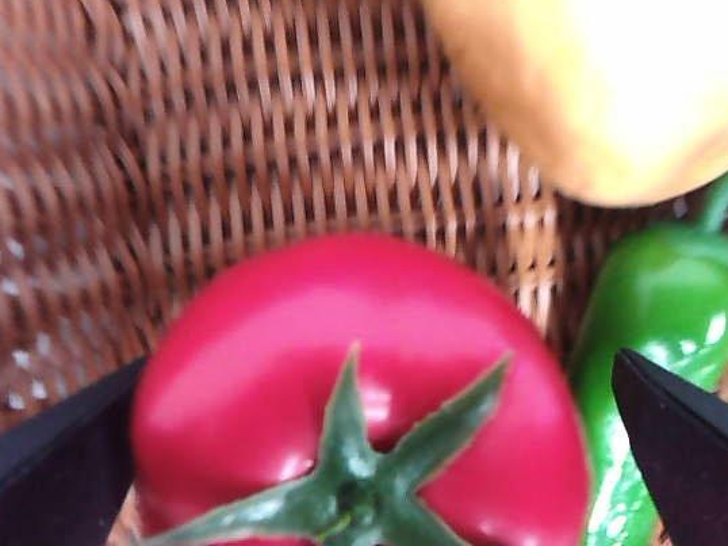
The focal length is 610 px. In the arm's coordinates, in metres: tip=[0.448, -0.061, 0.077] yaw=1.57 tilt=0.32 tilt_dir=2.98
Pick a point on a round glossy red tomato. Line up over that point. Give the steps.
Round glossy red tomato: pixel (351, 403)
Going straight down, the gripper lands at: (394, 369)
Gap right in the image ≈ -0.008 m
Gap up in the image ≈ 0.003 m
Image right, in the arm's axes = (cos(yaw), sin(yaw)) = (cos(1.57), sin(1.57)) = (0.001, 1.000)
Image up, in the arm's axes = (-sin(yaw), cos(yaw)) = (-1.000, 0.001)
Move = gap right × image right + gap up × image up = -0.008 × (0.001, 1.000) + 0.003 × (-1.000, 0.001) = (-0.003, -0.008) m
New position = tip + move = (0.448, -0.061) + (-0.003, -0.008) = (0.445, -0.069) m
Length of the move = √((-0.003)² + (-0.008)²) = 0.009 m
Lined up before moving (within 0.02 m)? 0.009 < 0.02, so yes
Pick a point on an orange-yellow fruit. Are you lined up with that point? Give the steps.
Orange-yellow fruit: pixel (608, 33)
Going straight down, the gripper lands at: (394, 369)
Gap right in the image ≈ 0.036 m
Gap up in the image ≈ 0.061 m
Image right, in the arm's axes = (cos(yaw), sin(yaw)) = (cos(1.57), sin(1.57)) = (0.001, 1.000)
Image up, in the arm's axes = (-sin(yaw), cos(yaw)) = (-1.000, 0.001)
Move = gap right × image right + gap up × image up = 0.036 × (0.001, 1.000) + 0.061 × (-1.000, 0.001) = (-0.061, 0.036) m
New position = tip + move = (0.448, -0.061) + (-0.061, 0.036) = (0.387, -0.025) m
Length of the move = √((-0.061)² + 0.036²) = 0.071 m
Lined up (within 0.02 m)? 0.071 ≥ 0.02, so no
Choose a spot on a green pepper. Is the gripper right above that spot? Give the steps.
Green pepper: pixel (658, 342)
Going straight down, the gripper lands at: (394, 369)
Gap right in the image ≈ 0.058 m
Gap up in the image ≈ 0.002 m
Image right, in the arm's axes = (cos(yaw), sin(yaw)) = (cos(1.57), sin(1.57)) = (0.001, 1.000)
Image up, in the arm's axes = (-sin(yaw), cos(yaw)) = (-1.000, 0.001)
Move = gap right × image right + gap up × image up = 0.058 × (0.001, 1.000) + 0.002 × (-1.000, 0.001) = (-0.002, 0.058) m
New position = tip + move = (0.448, -0.061) + (-0.002, 0.058) = (0.446, -0.003) m
Length of the move = √((-0.002)² + 0.058²) = 0.058 m
Lined up (within 0.02 m)? 0.058 ≥ 0.02, so no
